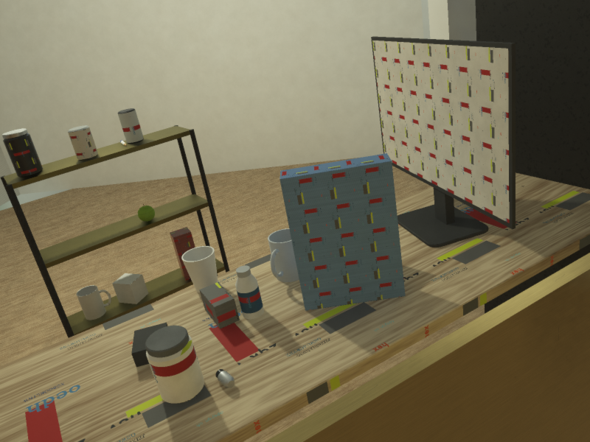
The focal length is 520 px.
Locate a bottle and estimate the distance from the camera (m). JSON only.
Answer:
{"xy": [248, 293], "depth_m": 1.099}

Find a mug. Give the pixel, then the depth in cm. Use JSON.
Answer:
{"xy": [282, 256], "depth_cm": 121.5}

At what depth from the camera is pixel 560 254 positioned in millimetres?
1171

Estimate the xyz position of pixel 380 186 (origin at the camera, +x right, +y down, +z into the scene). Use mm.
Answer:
(167, -67, 1003)

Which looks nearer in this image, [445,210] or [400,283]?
[400,283]

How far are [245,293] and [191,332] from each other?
14.8 cm

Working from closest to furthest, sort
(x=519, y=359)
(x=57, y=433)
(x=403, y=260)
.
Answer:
(x=519, y=359) < (x=57, y=433) < (x=403, y=260)

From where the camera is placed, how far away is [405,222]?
141.0 cm

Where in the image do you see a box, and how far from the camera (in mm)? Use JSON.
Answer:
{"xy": [344, 231], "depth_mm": 1042}

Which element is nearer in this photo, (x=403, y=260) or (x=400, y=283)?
(x=400, y=283)

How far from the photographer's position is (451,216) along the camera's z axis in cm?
134.9

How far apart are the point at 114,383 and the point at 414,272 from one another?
0.677 m

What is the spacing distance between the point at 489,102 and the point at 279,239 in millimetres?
566

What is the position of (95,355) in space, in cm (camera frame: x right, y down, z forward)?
(-42.5, 28.6, 110.0)

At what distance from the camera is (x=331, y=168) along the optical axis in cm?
100.3

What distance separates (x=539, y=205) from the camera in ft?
4.550

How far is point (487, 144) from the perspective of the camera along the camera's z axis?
1.071m

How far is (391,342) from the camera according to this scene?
0.971m

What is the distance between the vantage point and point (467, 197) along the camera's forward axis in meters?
1.198

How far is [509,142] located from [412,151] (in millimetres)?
413
